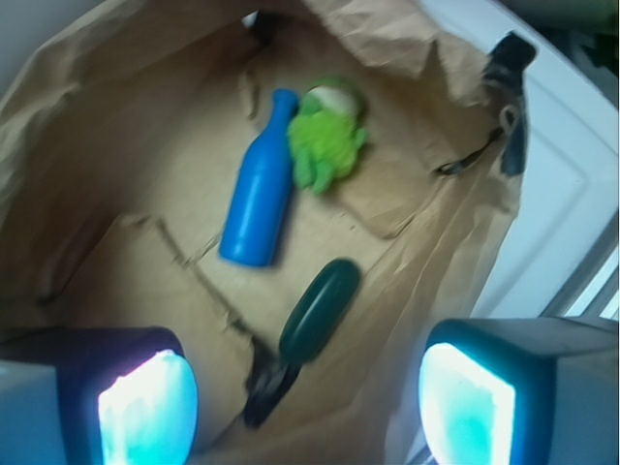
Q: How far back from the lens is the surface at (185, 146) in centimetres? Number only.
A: 22.2
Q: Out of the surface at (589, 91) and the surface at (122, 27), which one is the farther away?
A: surface at (589, 91)
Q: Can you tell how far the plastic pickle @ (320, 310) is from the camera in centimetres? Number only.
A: 18.9
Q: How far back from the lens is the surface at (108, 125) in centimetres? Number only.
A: 19.9
